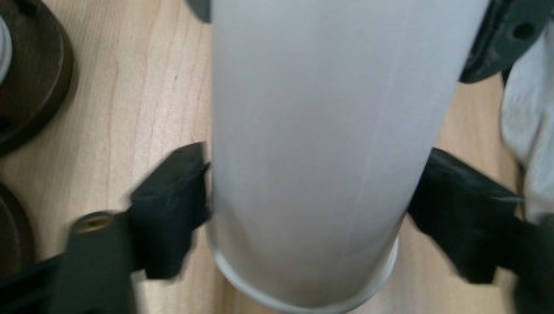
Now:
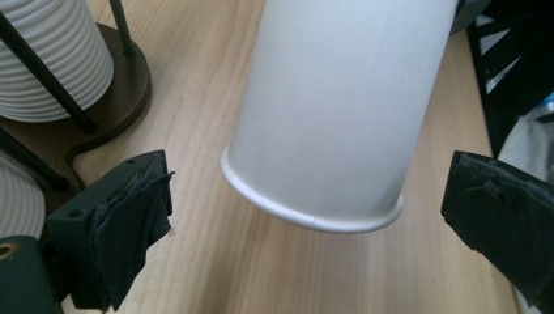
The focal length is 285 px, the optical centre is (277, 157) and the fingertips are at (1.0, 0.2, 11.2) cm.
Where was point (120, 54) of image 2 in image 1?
[16, 13]
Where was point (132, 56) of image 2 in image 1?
[34, 14]
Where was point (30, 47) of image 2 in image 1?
out of view
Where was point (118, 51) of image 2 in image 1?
[11, 10]
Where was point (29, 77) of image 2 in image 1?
out of view
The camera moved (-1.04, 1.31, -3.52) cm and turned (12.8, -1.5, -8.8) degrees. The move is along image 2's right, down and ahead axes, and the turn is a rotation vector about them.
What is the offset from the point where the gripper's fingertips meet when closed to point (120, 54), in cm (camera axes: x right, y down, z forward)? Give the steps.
Match in image 1: (16, 13)
Lens distortion: small
Corrected for the turn = (16, 13) rotated by (-12.8, 1.5, 8.8) degrees = (70, 56)
Shift in x = 70 - 120 = -50 px
Pixels from centre = 70 - 277 = -207 px
Depth = (focal length × move right - pixels from centre × move ahead) / shift = (285 × (-1.04) - (-207) × (-3.52)) / (-50) = (-296.4 - 728.64) / (-50) = -1025.04 / (-50) = 20.5 cm
Right of the camera = (x - centre x) × depth / focal length = (120 - 277) × 20.5 / 285 = -11.3 cm
Down from the camera = (y - centre y) × depth / focal length = (54 - 157) × 20.5 / 285 = -7.4 cm
Offset = (right, down, depth) - fingertips = (-11.3, -7.4, 20.5) - (1.0, 0.2, 11.2) = (-12.3, -7.6, 9.3) cm
Would closing now pinch that exact spot? no
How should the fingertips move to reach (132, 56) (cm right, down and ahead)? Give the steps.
Match in image 1: (34, 14)
Lens distortion: small
Corrected for the turn = (34, 14) rotated by (-12.8, 1.5, 8.8) degrees = (85, 58)
Shift in x = 85 - 132 = -47 px
Pixels from centre = 85 - 277 = -192 px
Depth = (focal length × move right - pixels from centre × move ahead) / shift = (285 × (-1.04) - (-192) × (-3.52)) / (-47) = (-296.4 - 675.84) / (-47) = -972.24 / (-47) = 20.7 cm
Right of the camera = (x - centre x) × depth / focal length = (132 - 277) × 20.7 / 285 = -10.5 cm
Down from the camera = (y - centre y) × depth / focal length = (56 - 157) × 20.7 / 285 = -7.3 cm
Offset = (right, down, depth) - fingertips = (-10.5, -7.3, 20.7) - (1.0, 0.2, 11.2) = (-11.5, -7.5, 9.5) cm
Would closing now pinch that exact spot? no
